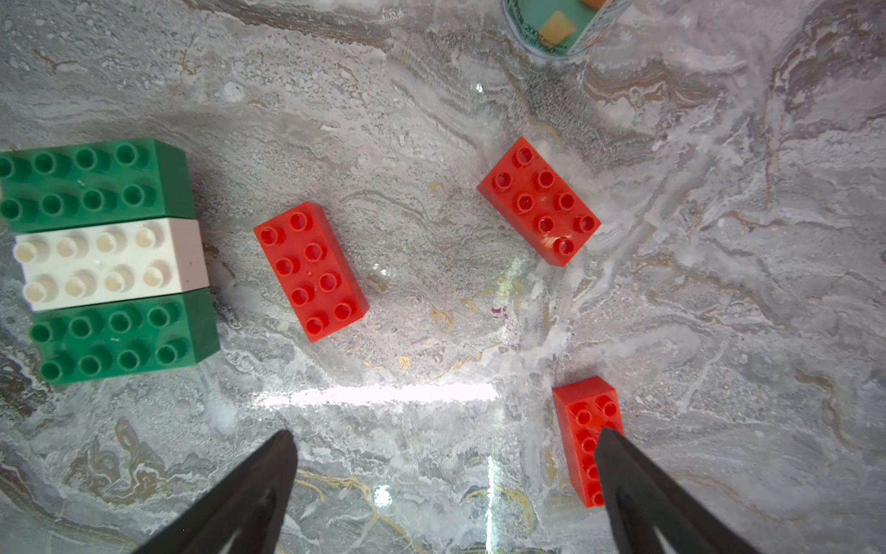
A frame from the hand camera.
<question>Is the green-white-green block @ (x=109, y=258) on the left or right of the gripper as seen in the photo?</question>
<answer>Left!</answer>
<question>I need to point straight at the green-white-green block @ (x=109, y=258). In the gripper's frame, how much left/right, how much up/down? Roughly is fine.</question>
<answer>You'd move 15 centimeters left and 3 centimeters up.</answer>
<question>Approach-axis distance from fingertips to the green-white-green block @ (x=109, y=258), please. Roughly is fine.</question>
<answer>The green-white-green block @ (x=109, y=258): 6 centimeters.</answer>
